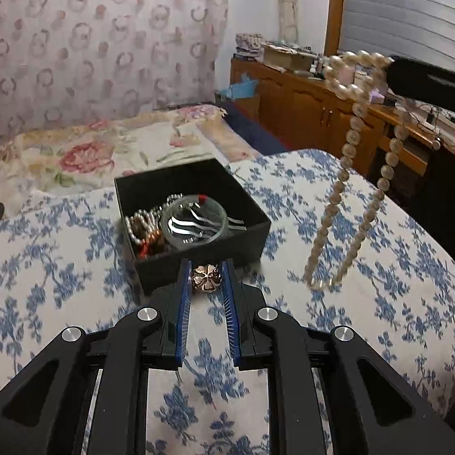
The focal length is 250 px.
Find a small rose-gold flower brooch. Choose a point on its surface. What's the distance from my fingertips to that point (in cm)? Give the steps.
Where the fingertips would meet: at (206, 269), depth ≈ 13.1 cm
Small rose-gold flower brooch: at (205, 278), depth ≈ 12.9 cm
Forward = object depth - fingertip depth = 12.9 - 13.1 = -0.2 cm
Right of the fingertips ≈ -0.1 cm
Down from the fingertips ≈ 0.5 cm
Straight-line distance = √(forward² + right² + down²) = √((-0.2)² + (-0.1)² + 0.5²) = 0.5 cm
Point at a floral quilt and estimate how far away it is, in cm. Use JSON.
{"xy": [94, 156], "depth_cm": 97.4}
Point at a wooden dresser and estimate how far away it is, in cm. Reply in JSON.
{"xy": [308, 108], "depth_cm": 145.4}
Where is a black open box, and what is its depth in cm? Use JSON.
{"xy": [199, 253], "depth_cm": 20.6}
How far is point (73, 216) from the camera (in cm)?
29.9
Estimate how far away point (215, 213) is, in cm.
27.6
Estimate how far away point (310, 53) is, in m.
1.49
